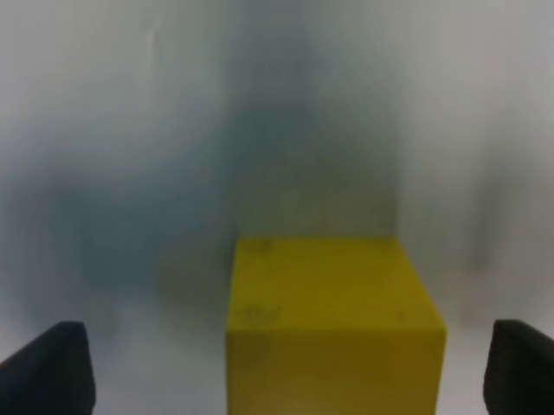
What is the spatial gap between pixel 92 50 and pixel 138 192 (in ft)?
0.116

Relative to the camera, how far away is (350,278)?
0.394ft

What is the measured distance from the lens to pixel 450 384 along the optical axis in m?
0.154

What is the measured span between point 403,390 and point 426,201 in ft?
0.163

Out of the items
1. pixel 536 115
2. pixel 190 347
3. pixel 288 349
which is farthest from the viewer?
pixel 190 347

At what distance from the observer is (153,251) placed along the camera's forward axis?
0.141 m

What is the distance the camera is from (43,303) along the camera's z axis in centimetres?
14.6

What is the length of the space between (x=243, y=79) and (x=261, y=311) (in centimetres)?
5.5

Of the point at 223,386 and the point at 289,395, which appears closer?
the point at 289,395

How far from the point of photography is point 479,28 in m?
0.120

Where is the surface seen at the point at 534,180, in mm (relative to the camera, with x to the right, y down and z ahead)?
(64, -6, 132)

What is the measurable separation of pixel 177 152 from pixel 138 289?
0.041 m

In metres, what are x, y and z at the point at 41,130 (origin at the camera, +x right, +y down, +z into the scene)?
(-0.057, -0.018, 0.129)

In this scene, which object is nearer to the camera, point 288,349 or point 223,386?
point 288,349

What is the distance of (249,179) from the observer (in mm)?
133

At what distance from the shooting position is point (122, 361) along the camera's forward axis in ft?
0.502

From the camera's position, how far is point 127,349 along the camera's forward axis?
15.1cm

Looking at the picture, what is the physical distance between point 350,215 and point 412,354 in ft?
0.143

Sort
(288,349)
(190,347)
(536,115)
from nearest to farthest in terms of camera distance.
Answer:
1. (288,349)
2. (536,115)
3. (190,347)

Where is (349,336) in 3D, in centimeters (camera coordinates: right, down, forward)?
(1.4, 2.5, 10.2)

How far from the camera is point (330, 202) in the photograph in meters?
0.135
